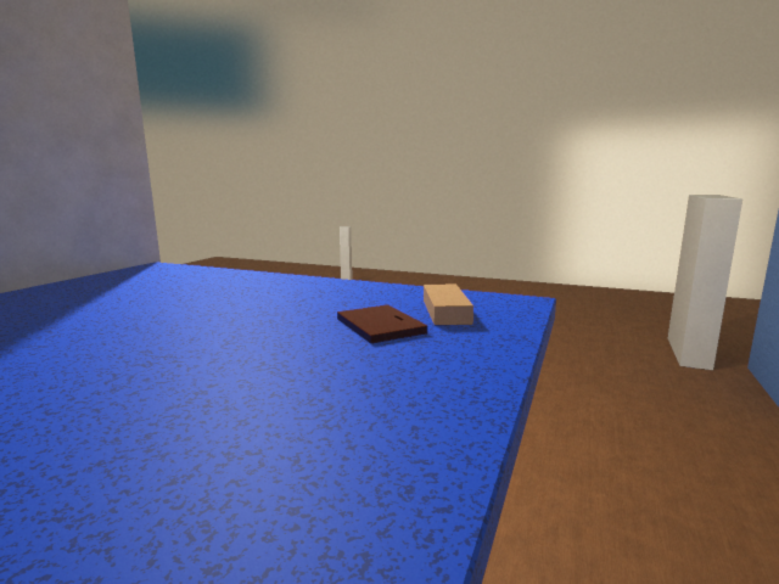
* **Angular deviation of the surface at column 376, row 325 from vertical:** 90 degrees
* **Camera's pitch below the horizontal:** 14 degrees
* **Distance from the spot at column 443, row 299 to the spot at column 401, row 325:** 69 mm
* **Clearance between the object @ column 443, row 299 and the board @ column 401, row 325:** 19 mm
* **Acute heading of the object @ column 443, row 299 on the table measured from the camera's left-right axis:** 88 degrees
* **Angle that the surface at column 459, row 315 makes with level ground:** 90 degrees
